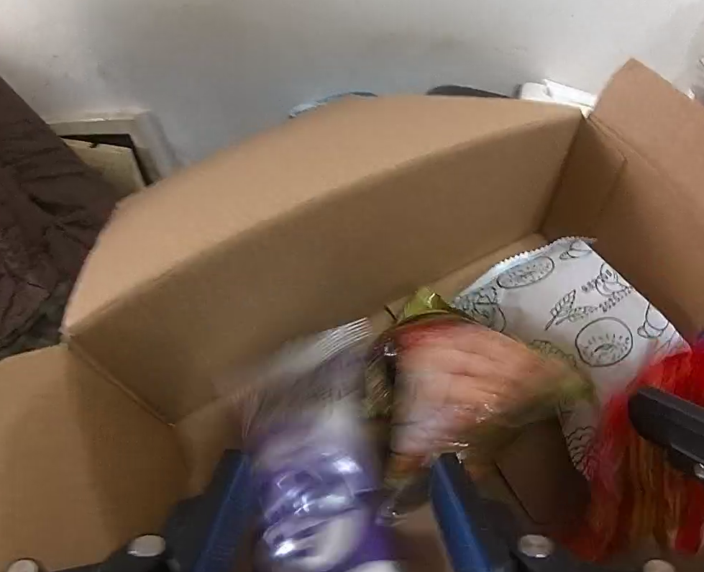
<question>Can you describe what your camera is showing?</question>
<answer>My gripper is reaching over an open cardboard box that holds several packets, some of them blurred by motion, beside a pale wall.</answer>
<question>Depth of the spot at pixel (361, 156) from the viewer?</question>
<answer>The distance from the camera to the spot at pixel (361, 156) is 168 mm.</answer>
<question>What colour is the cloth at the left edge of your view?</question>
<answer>Dark brown</answer>
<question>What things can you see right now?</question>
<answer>Cardboard box, several packets, gripper fingers, dark cloth, pale wall</answer>
